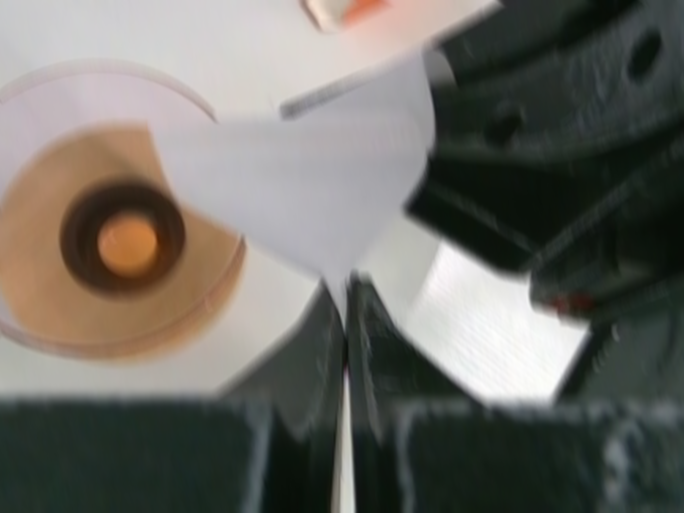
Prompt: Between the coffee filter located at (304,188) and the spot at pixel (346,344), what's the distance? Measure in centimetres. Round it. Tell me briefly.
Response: Just about 6 centimetres.

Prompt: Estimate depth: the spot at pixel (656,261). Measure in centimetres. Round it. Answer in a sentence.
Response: It's about 13 centimetres away.

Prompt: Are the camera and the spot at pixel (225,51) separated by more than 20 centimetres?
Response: Yes

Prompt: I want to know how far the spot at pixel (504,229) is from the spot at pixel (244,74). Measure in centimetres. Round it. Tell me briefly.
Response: roughly 37 centimetres

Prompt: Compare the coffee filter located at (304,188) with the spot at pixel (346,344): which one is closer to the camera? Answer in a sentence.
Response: It's the spot at pixel (346,344).

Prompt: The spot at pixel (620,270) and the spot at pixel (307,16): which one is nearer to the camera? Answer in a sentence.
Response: It looks like the spot at pixel (620,270) is nearer.

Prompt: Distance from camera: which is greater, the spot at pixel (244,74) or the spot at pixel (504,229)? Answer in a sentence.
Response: The spot at pixel (244,74) is further.

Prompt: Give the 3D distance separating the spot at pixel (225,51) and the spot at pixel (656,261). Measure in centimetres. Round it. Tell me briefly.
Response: Straight line: 42 centimetres.

